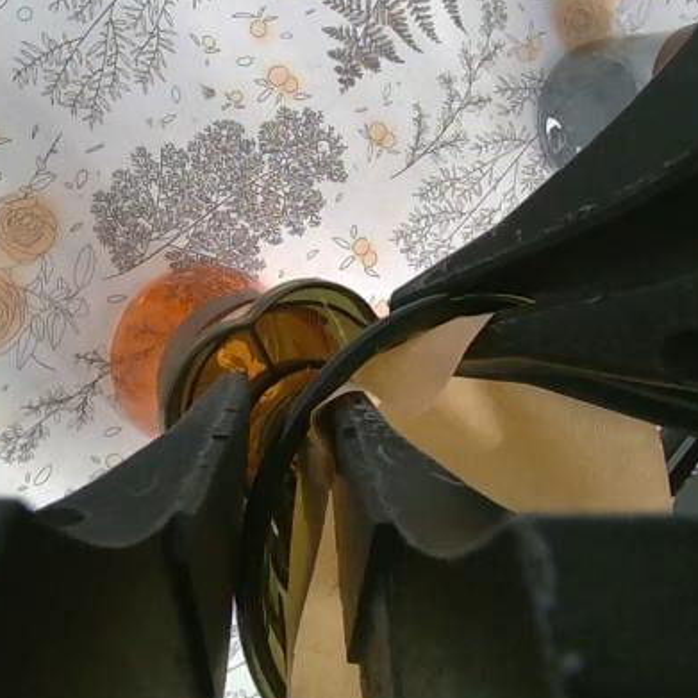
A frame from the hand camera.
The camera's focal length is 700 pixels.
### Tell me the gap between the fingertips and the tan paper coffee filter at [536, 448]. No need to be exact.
The distance separating the tan paper coffee filter at [536, 448] from the fingertips is 6 cm.

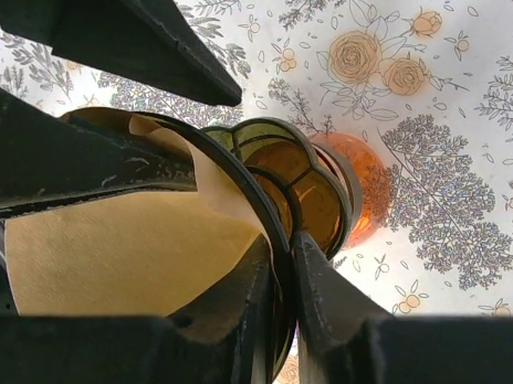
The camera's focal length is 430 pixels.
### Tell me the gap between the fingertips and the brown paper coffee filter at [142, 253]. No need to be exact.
The distance separating the brown paper coffee filter at [142, 253] from the fingertips is 5 cm.

